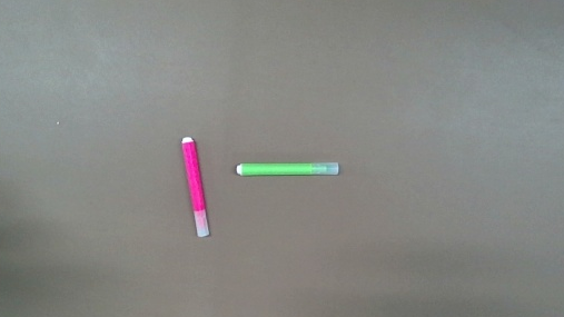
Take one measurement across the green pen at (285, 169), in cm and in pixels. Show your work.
True size ≈ 13.5 cm
Edge pixels: (236, 169), (338, 169)
Size in the image = 338 − 236 = 102 px
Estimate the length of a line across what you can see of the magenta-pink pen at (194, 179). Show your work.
True size ≈ 13.3 cm
Edge pixels: (187, 136), (203, 235)
Size in the image = √((203 − 187)² + (235 − 136)²) = 100 px
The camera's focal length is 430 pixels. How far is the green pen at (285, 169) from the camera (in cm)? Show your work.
Depth = focal length × true size / size in the image = 430 × 13.5 / 102 = 56.9 cm
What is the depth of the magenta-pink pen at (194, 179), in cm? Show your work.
Depth = focal length × true size / size in the image = 430 × 13.3 / 100 = 57.2 cm
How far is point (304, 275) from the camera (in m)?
0.599
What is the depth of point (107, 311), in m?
0.617
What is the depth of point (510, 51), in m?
0.537
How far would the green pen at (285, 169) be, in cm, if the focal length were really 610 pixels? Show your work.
Depth = focal length × true size / size in the image = 610 × 13.5 / 102 = 80.7 cm
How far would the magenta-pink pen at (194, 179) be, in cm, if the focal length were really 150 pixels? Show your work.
Depth = focal length × true size / size in the image = 150 × 13.3 / 100 = 19.9 cm
